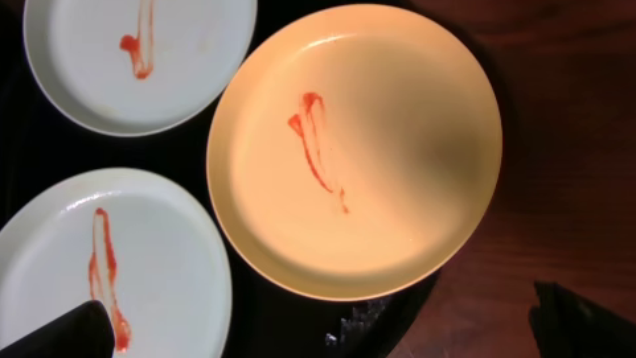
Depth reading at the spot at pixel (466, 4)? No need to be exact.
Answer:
Approximately 298 mm.
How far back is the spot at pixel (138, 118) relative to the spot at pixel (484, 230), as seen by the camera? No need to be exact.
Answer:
Approximately 45 mm.
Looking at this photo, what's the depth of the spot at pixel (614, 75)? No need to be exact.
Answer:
Approximately 271 mm.
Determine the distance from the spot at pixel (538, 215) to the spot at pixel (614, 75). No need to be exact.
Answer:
Approximately 103 mm.
